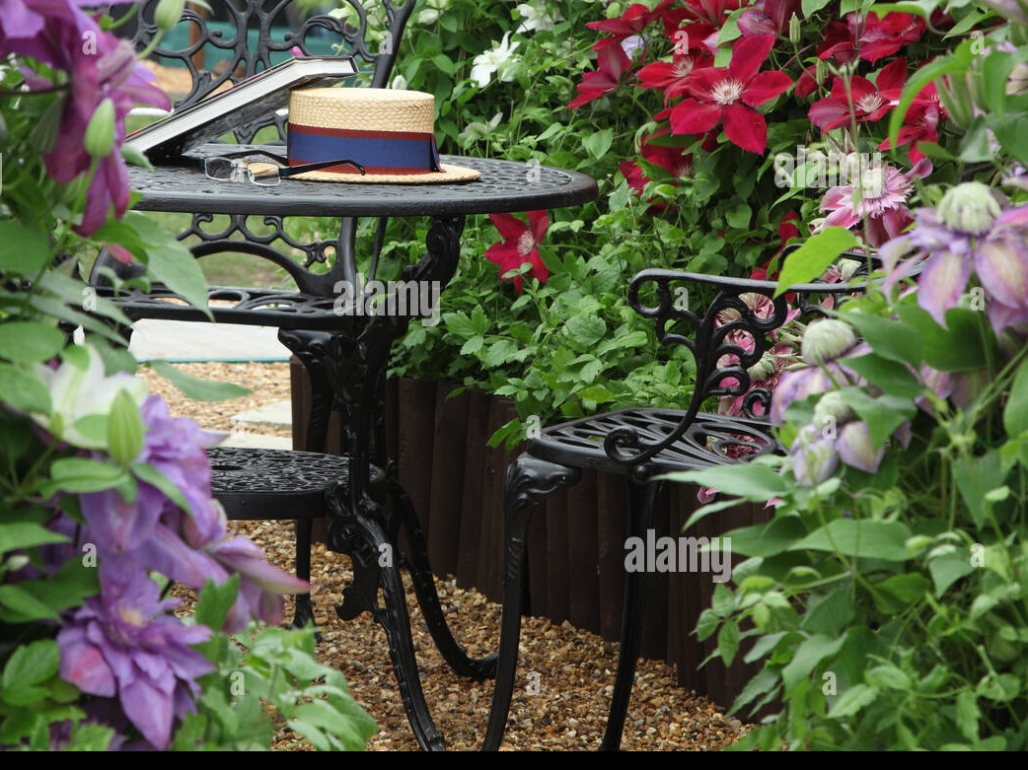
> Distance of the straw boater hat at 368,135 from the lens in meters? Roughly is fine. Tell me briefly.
Roughly 2.8 m from the viewpoint.
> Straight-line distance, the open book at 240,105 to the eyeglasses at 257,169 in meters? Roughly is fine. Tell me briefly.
Around 0.1 m, point to point.
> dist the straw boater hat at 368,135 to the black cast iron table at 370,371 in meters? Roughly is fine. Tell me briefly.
Approximately 0.4 m.
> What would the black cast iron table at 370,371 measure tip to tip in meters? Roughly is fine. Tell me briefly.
Approximately 0.8 m.
